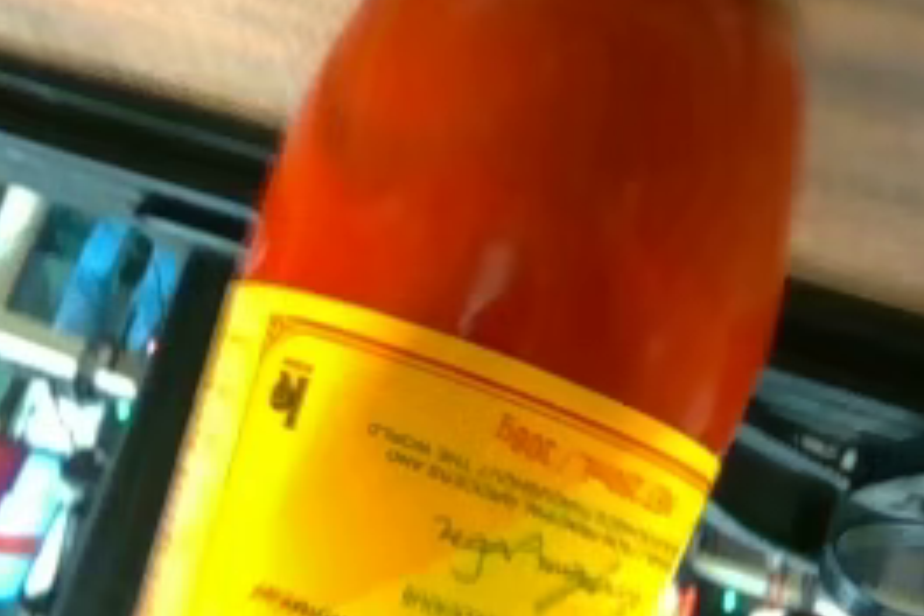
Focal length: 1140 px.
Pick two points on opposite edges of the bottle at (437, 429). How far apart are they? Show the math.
True size ≈ 5.7 cm
Opposite edges: (214, 353), (698, 518)
Size in the image = √((698 - 214)² + (518 - 353)²) = 511 px
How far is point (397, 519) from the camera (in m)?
0.115
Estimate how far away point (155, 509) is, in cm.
24.8
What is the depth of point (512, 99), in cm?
11.7
